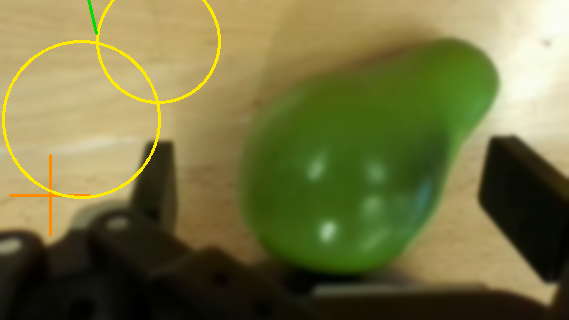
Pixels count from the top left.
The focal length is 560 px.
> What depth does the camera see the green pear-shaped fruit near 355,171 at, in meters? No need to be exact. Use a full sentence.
The distance between the camera and the green pear-shaped fruit near 355,171 comes out to 0.16 metres.
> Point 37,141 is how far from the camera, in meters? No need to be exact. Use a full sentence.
The distance between the camera and point 37,141 comes out to 0.22 metres.
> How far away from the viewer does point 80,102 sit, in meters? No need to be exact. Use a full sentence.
The camera is separated from point 80,102 by 0.21 metres.
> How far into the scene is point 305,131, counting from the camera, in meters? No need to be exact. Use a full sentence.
Along the camera's viewing axis, point 305,131 is 0.17 metres out.
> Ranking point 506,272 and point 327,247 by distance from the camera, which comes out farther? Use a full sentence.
Comparing point 327,247 and point 506,272, the more distant object is point 506,272.
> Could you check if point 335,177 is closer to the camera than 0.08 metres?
no
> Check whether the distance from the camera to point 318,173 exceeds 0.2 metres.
no
